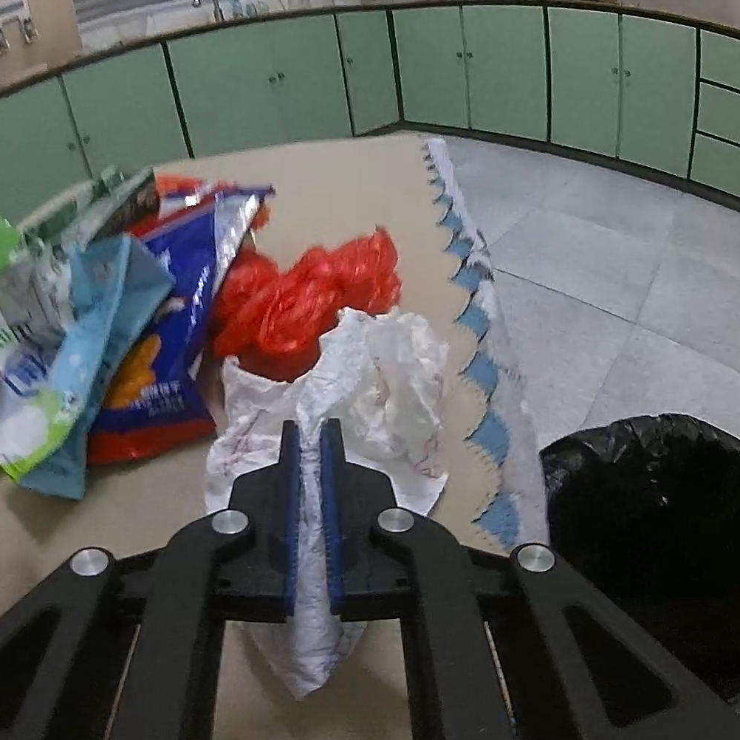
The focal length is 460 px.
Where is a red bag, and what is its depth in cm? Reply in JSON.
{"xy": [269, 317], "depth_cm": 19.9}
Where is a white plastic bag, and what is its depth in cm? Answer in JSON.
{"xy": [376, 378], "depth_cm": 14.3}
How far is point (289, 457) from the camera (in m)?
0.108
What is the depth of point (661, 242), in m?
1.179
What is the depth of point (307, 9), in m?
1.844
